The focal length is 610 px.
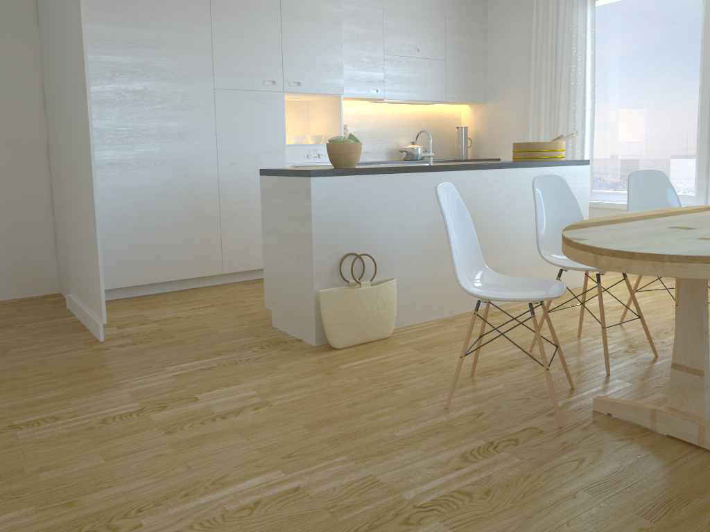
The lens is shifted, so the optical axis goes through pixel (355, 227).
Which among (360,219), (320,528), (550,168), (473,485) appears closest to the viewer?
(320,528)

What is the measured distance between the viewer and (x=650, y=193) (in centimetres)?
361

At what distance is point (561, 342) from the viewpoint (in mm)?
3287

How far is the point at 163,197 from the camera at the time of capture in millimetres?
4570

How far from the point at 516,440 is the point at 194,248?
10.5ft

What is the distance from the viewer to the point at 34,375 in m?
2.95

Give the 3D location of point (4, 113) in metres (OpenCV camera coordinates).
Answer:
(-2.55, -0.83, 4.47)

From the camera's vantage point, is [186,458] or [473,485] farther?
[186,458]

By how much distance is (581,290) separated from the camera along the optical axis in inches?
177

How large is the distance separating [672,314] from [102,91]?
4.03m

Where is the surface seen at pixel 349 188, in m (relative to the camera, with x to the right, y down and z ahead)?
(-0.03, -0.21, 3.35)

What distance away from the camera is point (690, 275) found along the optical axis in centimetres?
171

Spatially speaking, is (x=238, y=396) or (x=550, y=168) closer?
(x=238, y=396)

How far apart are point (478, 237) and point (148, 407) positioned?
2275 mm

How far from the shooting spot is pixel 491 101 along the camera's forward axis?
21.8 feet

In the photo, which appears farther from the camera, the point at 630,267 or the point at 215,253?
the point at 215,253

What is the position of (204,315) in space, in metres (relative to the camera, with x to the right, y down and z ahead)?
(-0.98, 0.58, 4.01)

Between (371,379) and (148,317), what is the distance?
72.4 inches

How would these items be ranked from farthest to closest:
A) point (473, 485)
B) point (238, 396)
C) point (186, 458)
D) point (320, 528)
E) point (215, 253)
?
point (215, 253)
point (238, 396)
point (186, 458)
point (473, 485)
point (320, 528)

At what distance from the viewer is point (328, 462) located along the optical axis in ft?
6.75

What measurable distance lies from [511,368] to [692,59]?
11.5ft

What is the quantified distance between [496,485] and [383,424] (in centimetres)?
56

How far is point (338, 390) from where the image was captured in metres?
2.68
